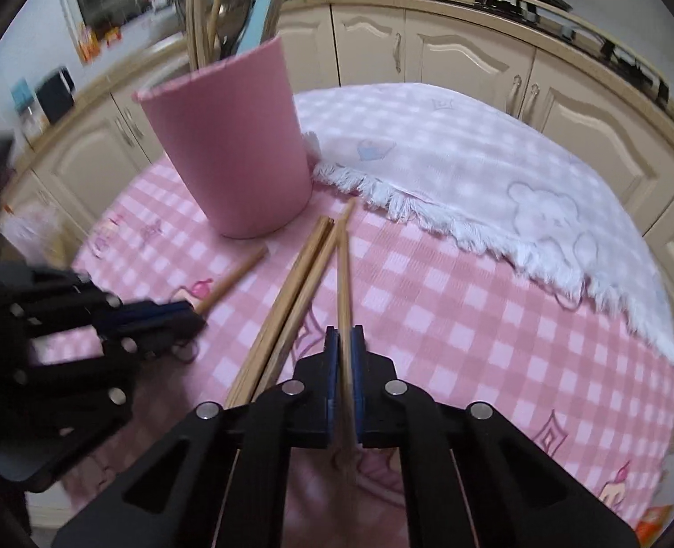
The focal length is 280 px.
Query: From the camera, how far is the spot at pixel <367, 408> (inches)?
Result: about 3.0 in
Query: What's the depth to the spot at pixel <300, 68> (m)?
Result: about 0.873 m
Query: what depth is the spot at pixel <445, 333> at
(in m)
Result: about 0.128 m
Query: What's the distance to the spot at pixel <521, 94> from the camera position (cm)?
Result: about 41.4 cm
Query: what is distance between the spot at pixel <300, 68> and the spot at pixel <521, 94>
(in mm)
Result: about 842 mm
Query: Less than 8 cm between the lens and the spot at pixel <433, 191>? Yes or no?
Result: no
